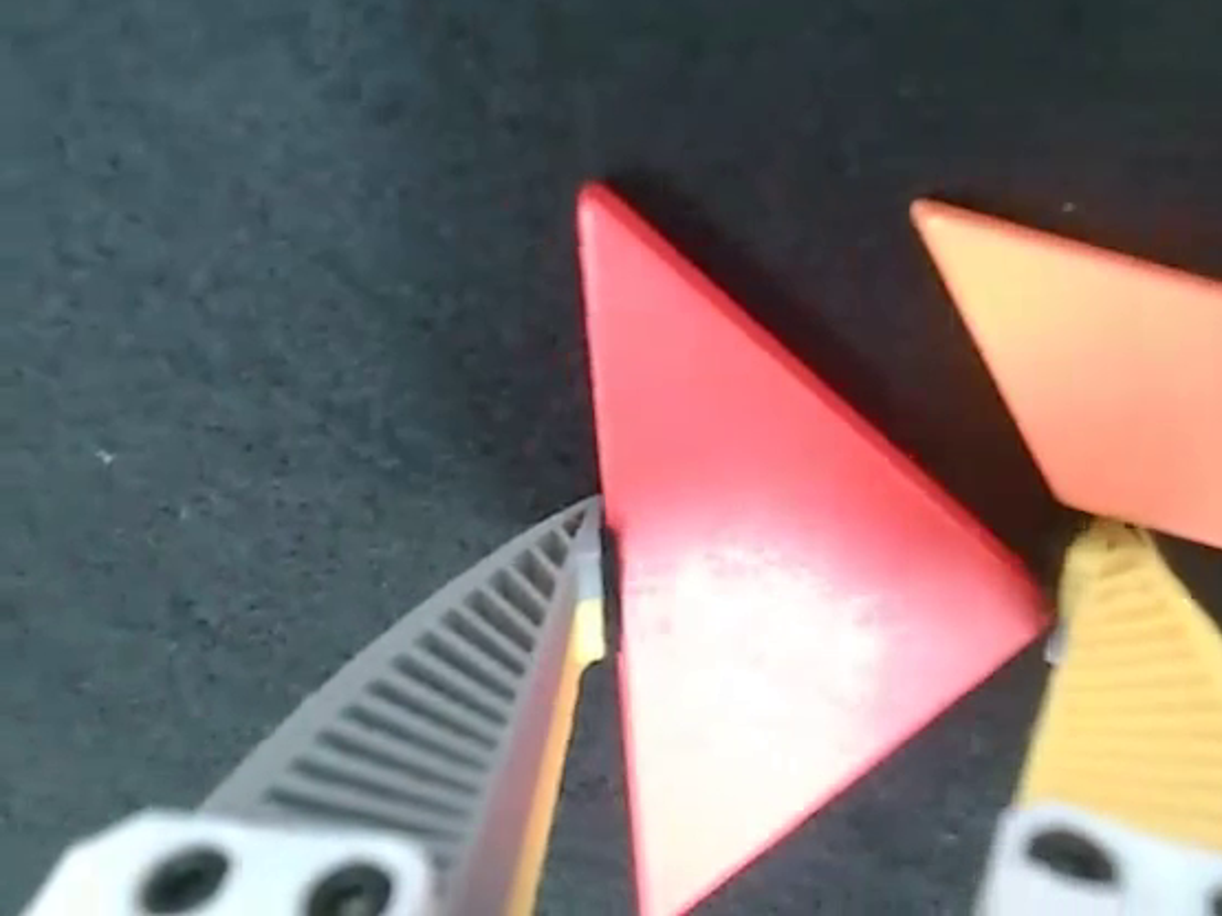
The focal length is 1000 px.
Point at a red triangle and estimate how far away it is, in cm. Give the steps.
Position in the image: (765, 611)
Edges: (616, 553), (974, 521)
Span in the image = sqrt((974 - 616)^2 + (553 - 521)^2) = 359 px
Real span ≈ 4.1 cm
Depth = focal length * real span / span in the image = 1000 * 4.1 / 359 = 11.4 cm
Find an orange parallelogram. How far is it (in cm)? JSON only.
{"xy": [1205, 412], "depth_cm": 10.3}
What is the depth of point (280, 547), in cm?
12.3
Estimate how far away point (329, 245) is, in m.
0.106
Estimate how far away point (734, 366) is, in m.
0.108
